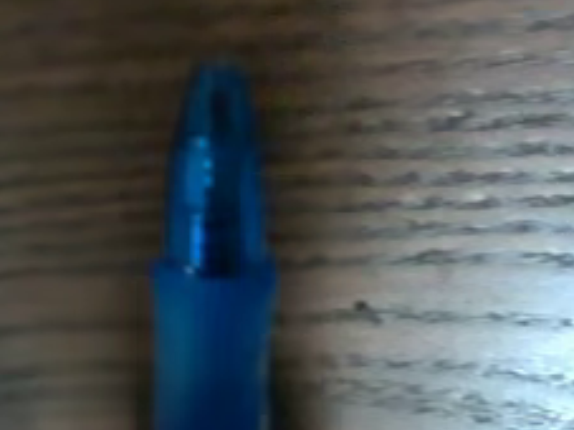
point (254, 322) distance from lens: 7 cm
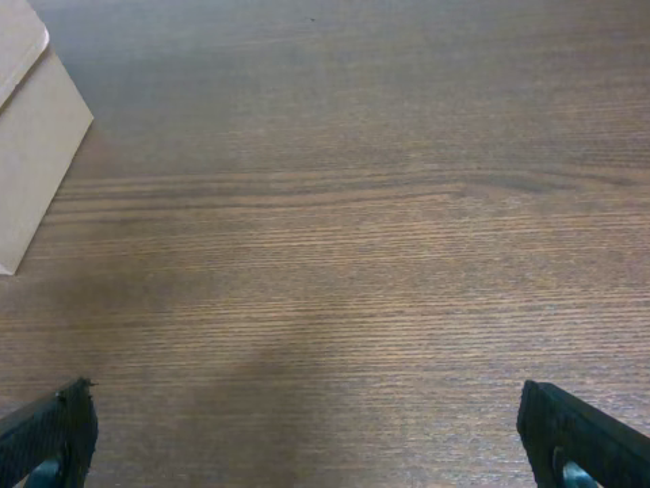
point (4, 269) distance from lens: 23 cm
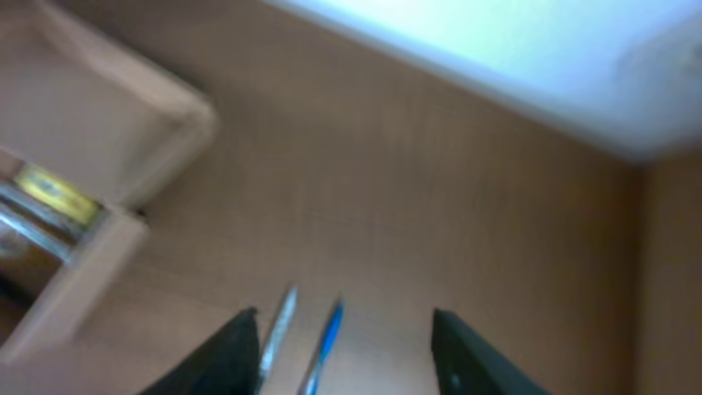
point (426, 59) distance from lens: 52 cm
